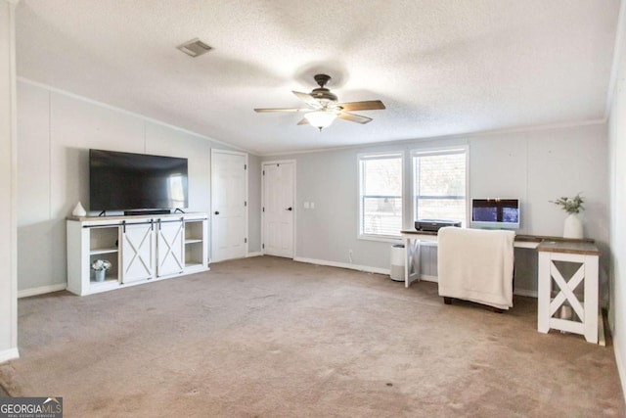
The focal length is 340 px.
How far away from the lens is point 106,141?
509 centimetres

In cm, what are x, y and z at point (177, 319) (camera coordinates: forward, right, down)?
(357, -144, 118)

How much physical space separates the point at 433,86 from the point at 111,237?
4919 mm

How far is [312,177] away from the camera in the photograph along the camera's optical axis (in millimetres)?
6711

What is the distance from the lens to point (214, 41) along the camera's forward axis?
2.94 m

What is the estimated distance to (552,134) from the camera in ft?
14.2

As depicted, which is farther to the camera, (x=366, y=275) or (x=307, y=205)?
(x=307, y=205)

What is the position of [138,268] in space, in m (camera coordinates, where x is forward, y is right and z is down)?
(4.98, -2.59, 0.88)

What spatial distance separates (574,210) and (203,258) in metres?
5.49

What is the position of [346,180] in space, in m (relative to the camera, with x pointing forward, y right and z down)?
(6.23, 0.63, -0.53)

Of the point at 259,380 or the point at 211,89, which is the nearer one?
the point at 259,380

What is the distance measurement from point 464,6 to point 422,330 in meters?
2.74

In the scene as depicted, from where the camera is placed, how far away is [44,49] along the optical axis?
3.48 metres

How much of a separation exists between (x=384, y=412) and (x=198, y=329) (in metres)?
2.02

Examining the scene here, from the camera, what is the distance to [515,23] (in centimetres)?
232

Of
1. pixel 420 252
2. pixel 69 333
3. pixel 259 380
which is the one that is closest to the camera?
pixel 259 380

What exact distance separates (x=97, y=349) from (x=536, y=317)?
4.32 meters

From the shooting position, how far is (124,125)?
17.4 feet

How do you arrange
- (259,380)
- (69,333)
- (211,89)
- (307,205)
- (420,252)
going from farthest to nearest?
(307,205), (420,252), (211,89), (69,333), (259,380)

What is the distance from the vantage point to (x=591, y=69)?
2863 millimetres

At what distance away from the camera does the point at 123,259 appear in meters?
4.80

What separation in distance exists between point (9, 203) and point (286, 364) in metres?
2.54
